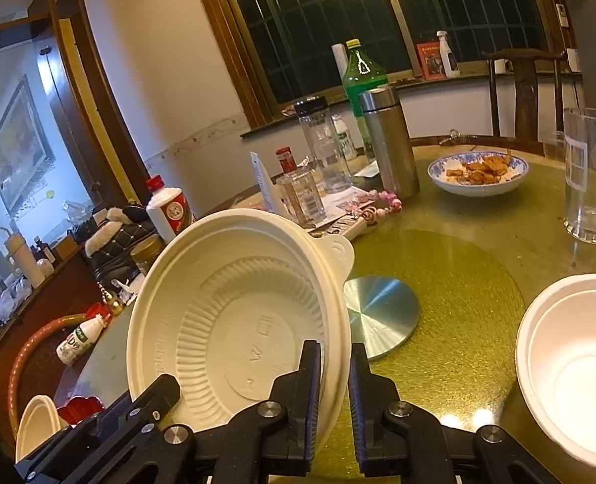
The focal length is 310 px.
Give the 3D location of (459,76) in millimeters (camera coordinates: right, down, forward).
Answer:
(763, -852, 1200)

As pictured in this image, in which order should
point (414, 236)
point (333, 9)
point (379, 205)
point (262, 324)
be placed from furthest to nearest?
1. point (333, 9)
2. point (379, 205)
3. point (414, 236)
4. point (262, 324)

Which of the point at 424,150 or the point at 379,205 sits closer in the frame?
the point at 379,205

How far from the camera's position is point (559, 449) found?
118mm

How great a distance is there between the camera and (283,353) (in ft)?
0.559

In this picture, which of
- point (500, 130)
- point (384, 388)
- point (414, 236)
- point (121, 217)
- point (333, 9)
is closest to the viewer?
point (384, 388)

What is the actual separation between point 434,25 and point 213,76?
4.071 ft

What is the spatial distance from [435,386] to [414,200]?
33.8 centimetres

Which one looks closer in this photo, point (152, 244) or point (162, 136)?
point (152, 244)

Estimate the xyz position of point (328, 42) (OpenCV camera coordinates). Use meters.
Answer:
(0.135, -1.135, 1.450)

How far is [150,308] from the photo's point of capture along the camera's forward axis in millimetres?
179

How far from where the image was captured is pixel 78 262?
1.171 metres

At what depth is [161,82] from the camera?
157.7 cm

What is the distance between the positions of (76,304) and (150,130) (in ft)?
3.934

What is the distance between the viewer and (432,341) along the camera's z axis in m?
0.243

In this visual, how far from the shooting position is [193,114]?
5.460ft

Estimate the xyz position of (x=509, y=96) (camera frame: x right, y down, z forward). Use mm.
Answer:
(1001, -755, 1111)

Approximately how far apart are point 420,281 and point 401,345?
89mm

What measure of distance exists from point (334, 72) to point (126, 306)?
1545 mm

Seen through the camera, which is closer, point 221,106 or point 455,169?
point 455,169

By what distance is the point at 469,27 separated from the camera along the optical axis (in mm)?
1179

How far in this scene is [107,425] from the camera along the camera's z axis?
0.402 ft

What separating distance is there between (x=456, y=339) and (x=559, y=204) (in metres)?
0.314
